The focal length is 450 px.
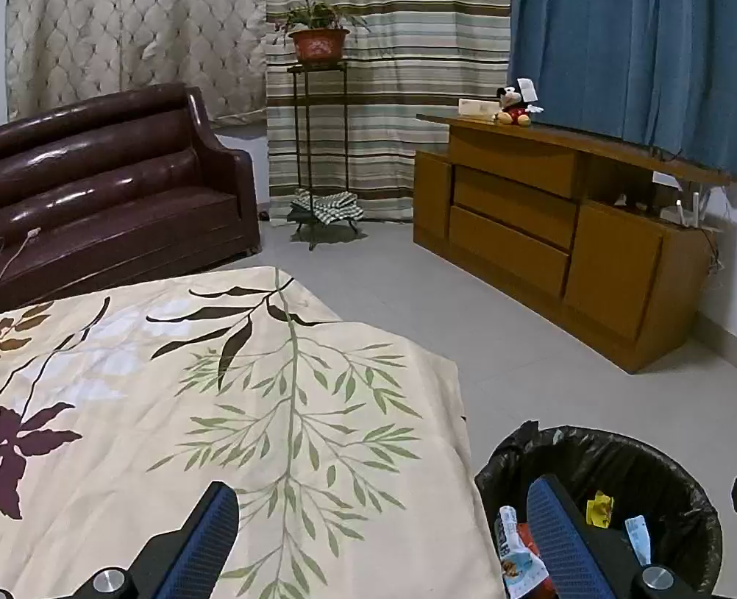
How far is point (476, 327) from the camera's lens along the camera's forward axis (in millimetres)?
1572

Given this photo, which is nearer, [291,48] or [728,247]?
[728,247]

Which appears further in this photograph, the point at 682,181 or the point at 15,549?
the point at 682,181

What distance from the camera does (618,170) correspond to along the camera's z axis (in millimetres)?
1341

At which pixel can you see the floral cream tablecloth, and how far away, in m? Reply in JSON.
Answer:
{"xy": [95, 428], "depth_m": 0.278}

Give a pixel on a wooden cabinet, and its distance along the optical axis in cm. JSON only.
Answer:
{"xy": [559, 229], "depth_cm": 146.3}

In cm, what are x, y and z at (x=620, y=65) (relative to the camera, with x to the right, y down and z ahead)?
(103.7, -104.7, 152.0)

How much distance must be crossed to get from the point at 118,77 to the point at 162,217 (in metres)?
1.065

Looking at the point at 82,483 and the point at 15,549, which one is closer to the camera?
the point at 15,549

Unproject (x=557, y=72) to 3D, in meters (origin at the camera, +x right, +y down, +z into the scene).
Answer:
(0.858, -1.103, 1.807)

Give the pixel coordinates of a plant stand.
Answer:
(303, 134)

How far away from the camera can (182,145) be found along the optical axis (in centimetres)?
235.2

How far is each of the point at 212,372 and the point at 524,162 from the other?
1.445 m

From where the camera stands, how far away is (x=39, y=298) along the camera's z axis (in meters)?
1.508

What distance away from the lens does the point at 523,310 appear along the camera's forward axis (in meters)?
1.684

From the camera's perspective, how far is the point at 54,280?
1544 millimetres

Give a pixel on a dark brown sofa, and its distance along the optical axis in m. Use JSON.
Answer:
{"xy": [66, 207], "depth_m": 1.864}

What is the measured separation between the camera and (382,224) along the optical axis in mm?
2641

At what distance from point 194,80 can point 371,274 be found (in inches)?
64.36

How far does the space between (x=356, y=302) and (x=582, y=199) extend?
929 millimetres

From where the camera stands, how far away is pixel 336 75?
7.225ft
